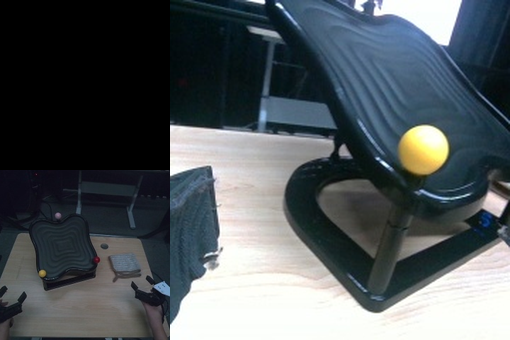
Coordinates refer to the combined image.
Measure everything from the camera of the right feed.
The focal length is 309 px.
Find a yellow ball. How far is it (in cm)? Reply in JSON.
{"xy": [422, 149], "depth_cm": 18.8}
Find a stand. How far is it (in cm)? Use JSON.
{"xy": [346, 255], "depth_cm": 28.3}
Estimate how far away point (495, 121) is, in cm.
39.4
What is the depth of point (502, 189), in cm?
53.7
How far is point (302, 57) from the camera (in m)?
0.27
